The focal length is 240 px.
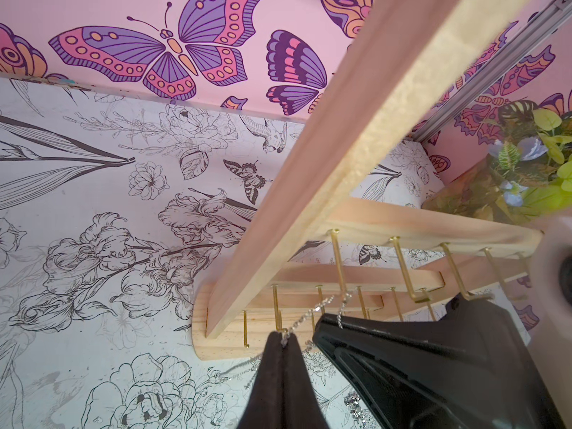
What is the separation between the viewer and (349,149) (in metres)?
0.074

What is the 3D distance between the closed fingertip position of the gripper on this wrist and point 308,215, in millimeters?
50

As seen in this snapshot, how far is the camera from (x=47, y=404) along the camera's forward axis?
0.755 ft

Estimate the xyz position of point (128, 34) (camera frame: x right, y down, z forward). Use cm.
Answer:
(-23.5, -25.4, 35.4)

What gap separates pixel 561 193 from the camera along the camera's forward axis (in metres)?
0.401

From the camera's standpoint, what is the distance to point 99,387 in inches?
9.80

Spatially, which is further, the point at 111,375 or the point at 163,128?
the point at 163,128

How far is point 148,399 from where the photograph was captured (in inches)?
10.22

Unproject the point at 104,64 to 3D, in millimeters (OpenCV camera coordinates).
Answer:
(-292, -226, 381)

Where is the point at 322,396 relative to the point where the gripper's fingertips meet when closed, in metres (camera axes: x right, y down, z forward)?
(0.049, 0.177, 0.228)

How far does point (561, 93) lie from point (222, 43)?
2.276 feet

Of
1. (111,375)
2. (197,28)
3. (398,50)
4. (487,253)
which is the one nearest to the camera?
(398,50)

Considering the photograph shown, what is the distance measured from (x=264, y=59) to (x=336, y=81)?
44.2 cm

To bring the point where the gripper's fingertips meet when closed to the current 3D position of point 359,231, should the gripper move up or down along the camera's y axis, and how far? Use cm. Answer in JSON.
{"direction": "up", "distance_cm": 4.1}

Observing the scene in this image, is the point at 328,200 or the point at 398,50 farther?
the point at 328,200

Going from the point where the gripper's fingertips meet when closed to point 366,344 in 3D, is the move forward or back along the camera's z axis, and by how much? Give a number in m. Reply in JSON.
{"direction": "forward", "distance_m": 0.028}

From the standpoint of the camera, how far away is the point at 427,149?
76.8 centimetres

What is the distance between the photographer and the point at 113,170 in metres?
0.351

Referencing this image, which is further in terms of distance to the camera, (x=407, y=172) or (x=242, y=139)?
(x=407, y=172)

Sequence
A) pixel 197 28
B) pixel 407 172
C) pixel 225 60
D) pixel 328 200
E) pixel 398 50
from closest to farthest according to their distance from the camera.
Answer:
pixel 398 50 → pixel 328 200 → pixel 197 28 → pixel 225 60 → pixel 407 172

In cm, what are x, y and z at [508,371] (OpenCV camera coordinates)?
(10.6, 7.0, 11.7)

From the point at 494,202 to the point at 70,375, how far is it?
67.4cm

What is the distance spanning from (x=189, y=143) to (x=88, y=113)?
0.153m

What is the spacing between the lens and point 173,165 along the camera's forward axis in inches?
15.44

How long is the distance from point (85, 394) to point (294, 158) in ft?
1.025

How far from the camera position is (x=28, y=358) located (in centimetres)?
23.8

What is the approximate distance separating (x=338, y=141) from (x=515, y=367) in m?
0.138
